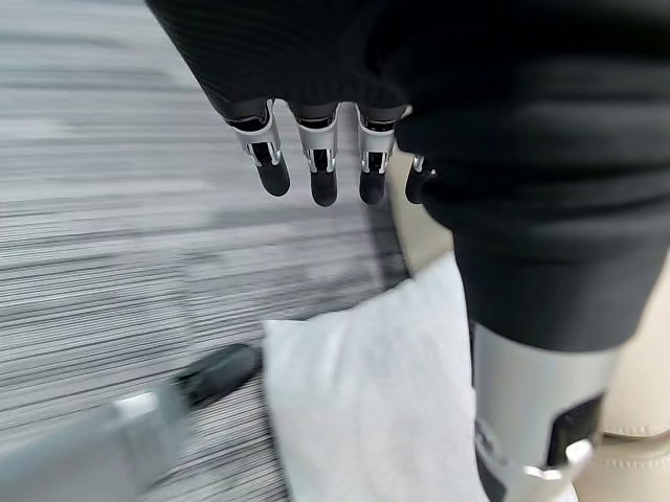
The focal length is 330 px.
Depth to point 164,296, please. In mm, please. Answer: 542
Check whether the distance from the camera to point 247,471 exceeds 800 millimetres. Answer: No
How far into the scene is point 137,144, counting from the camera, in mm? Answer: 605
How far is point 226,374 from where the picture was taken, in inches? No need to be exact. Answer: 19
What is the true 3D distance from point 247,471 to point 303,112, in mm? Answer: 564
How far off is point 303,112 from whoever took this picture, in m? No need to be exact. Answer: 0.14
